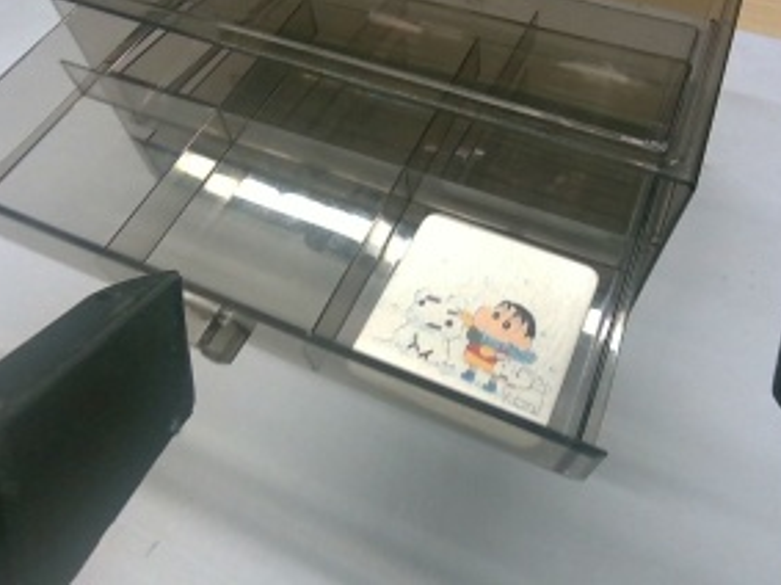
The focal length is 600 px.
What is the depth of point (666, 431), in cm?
22.7
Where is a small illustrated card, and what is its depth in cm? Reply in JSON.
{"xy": [476, 321], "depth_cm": 17.0}
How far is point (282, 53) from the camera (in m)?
0.198
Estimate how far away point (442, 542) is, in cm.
20.7
